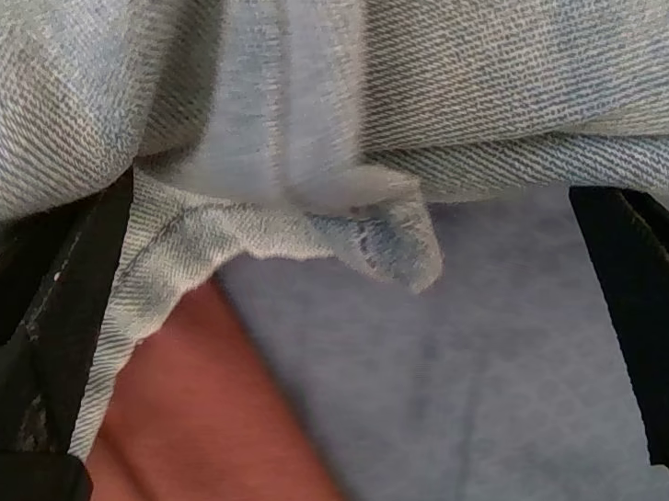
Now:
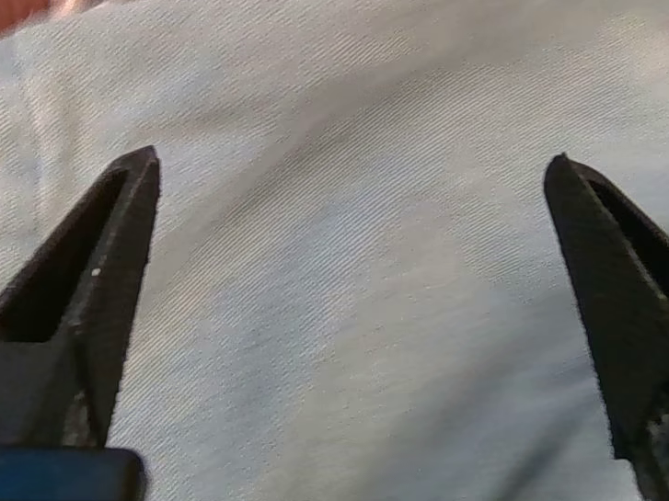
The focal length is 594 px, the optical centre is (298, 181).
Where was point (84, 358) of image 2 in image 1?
on the gripper
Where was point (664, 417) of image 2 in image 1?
on the gripper
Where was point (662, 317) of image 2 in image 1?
on the gripper
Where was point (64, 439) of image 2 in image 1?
on the gripper
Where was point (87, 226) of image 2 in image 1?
on the gripper
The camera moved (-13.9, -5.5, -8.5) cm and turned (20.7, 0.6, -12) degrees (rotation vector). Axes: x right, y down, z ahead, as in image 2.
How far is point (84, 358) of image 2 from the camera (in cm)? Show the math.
Same point in image 1: it moves with the camera, so can't triangulate
Depth by eye ≈ 7.5 cm
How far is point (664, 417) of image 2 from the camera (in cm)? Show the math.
Same point in image 1: it moves with the camera, so can't triangulate
Depth by eye ≈ 7.6 cm
